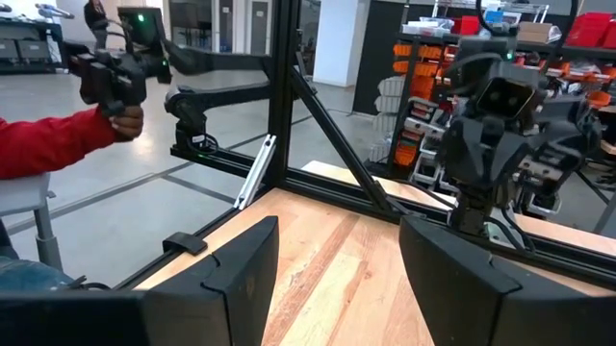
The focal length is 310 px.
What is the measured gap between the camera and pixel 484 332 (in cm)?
6.3

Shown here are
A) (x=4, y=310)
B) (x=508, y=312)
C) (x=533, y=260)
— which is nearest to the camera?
(x=4, y=310)

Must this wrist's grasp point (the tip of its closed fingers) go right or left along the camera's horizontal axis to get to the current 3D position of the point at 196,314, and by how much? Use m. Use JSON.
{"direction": "left", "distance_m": 0.028}

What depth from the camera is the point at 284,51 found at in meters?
0.520

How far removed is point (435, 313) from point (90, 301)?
0.078 m

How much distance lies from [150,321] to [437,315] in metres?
0.072

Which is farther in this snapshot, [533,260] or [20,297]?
[533,260]

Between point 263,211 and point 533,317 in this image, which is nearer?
point 533,317

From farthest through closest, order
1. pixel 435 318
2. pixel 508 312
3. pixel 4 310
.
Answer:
pixel 435 318 > pixel 508 312 > pixel 4 310

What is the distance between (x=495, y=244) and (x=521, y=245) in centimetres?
5.0

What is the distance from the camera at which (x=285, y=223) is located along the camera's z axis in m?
0.537

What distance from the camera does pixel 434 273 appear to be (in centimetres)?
8.3

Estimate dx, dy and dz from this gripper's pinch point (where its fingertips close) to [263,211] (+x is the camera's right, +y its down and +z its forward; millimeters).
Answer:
(-95, 49, 451)

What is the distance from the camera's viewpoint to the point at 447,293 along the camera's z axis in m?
0.077

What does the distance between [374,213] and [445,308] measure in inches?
20.16

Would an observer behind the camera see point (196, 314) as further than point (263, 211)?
No

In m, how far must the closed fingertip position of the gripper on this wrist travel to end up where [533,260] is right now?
0.529

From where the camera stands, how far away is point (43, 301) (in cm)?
3.5

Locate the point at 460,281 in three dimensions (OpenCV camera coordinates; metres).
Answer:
(0.034, 0.024, 0.071)

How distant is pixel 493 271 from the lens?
0.066 metres

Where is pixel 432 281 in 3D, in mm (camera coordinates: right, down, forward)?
(33, 29, 84)

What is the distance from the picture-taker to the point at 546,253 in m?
0.502

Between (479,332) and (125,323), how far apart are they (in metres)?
0.066

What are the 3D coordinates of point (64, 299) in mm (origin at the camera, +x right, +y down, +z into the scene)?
(-28, 14, 35)

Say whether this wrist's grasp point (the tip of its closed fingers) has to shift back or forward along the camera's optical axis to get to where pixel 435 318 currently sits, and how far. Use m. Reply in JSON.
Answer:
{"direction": "back", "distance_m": 0.027}

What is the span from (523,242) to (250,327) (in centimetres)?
56.5

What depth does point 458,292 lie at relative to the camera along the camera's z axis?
0.072 m
